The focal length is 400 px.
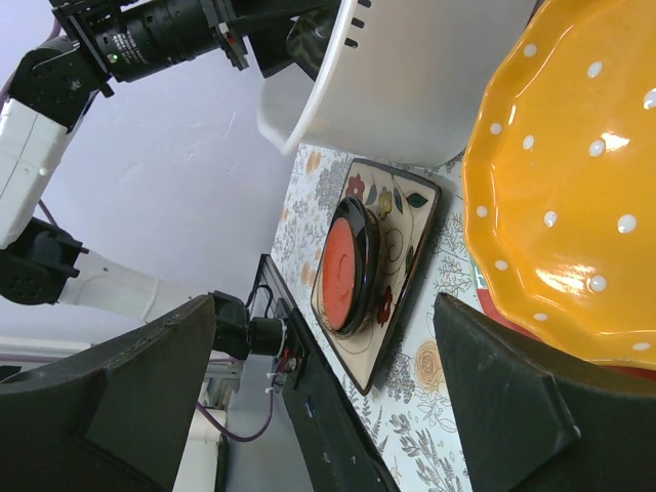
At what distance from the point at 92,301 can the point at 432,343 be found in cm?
44.5

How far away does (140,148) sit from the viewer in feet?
2.637

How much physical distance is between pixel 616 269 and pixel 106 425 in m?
0.205

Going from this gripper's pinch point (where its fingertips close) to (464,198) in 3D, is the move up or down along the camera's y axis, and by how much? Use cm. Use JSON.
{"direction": "up", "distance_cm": 5.3}

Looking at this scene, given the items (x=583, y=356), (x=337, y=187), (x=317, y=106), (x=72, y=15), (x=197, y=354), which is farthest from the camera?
(x=337, y=187)

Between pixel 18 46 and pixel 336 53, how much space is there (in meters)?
0.744

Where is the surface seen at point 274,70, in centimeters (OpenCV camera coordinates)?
(-5.8, -19.3, 42.9)

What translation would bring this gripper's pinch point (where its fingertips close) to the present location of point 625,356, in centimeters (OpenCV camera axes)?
(12.4, 2.4, 1.4)

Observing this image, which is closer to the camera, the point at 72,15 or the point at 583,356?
the point at 583,356

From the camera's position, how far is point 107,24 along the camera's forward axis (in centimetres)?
35.9

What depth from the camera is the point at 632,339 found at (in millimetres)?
169

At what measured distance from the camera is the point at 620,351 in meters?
0.168

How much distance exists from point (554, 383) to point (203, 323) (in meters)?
0.103

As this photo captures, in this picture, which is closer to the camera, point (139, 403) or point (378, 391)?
point (139, 403)

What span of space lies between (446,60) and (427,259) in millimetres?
164

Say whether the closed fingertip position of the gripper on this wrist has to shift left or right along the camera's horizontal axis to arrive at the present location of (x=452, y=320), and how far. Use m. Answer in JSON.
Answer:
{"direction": "right", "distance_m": 0.041}

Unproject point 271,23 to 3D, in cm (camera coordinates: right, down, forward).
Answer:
(-4.9, -19.3, 33.9)

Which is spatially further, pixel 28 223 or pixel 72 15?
pixel 28 223

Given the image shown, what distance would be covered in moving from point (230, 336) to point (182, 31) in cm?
41.2

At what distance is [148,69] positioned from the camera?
0.384 m

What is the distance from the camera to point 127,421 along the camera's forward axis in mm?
84

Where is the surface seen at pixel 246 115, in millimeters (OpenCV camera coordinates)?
(-171, -282, 838)

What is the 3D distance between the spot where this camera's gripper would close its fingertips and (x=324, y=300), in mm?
342

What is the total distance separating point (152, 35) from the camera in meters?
0.363

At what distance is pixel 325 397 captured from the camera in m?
0.507

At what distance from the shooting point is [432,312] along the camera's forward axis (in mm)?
341

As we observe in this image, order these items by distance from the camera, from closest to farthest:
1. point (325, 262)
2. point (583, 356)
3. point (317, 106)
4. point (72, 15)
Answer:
point (583, 356), point (317, 106), point (72, 15), point (325, 262)
